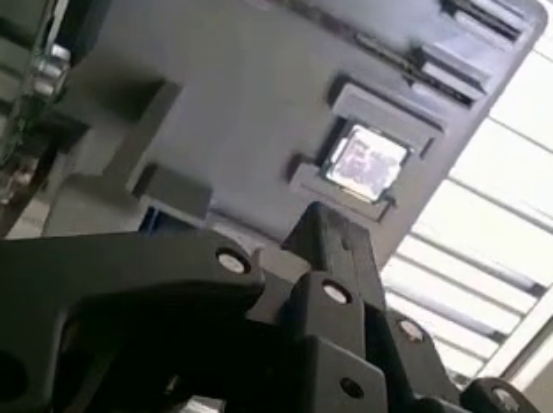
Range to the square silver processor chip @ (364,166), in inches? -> About 14.0 in
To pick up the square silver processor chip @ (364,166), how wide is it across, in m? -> About 0.037 m
